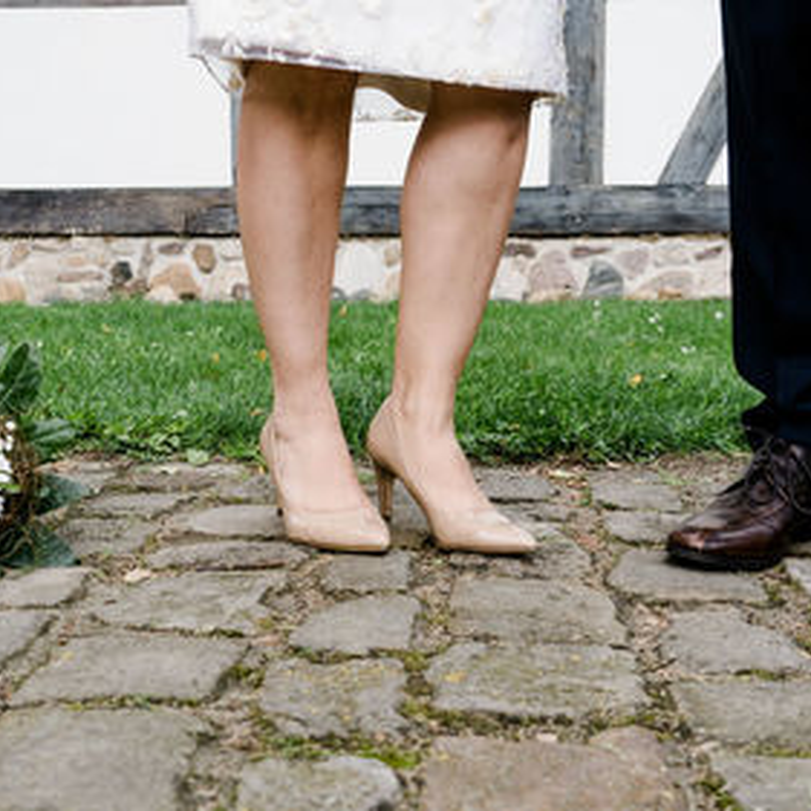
Camera distance of the stone paving block @ (134, 671)? Report lengths in metres. Number only.
=> 1.5
Camera distance of the brown leather dress shoe @ (766, 512)? Report lengths in metres. Number only.
=> 1.8
Camera distance of the shoe sole @ (757, 561)? Report lengths in metres. Number only.
=> 1.8
Camera distance of the nude high heel shoe @ (437, 518)? Report lengths in metres. Number only.
=> 1.8
